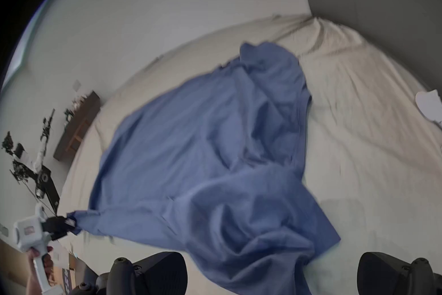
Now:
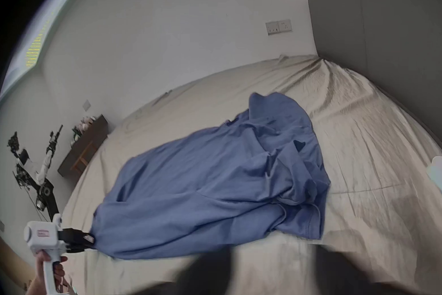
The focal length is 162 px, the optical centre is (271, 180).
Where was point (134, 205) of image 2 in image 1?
[131, 150]
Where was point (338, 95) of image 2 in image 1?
[327, 43]
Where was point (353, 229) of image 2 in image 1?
[336, 136]
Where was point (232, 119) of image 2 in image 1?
[223, 64]
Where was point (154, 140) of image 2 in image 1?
[149, 96]
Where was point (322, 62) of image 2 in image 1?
[315, 19]
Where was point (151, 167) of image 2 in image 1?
[147, 116]
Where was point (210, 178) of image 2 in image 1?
[203, 109]
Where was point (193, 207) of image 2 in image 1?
[187, 133]
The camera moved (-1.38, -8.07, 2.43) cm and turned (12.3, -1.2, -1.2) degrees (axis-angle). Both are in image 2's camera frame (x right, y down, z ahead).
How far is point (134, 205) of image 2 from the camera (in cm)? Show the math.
Same point in image 1: (131, 150)
Lens distortion: too large to triangulate
Estimated depth ~ 31.0 cm
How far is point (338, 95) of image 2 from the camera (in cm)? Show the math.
Same point in image 1: (327, 43)
Lens distortion: too large to triangulate
Estimated depth ~ 43.3 cm
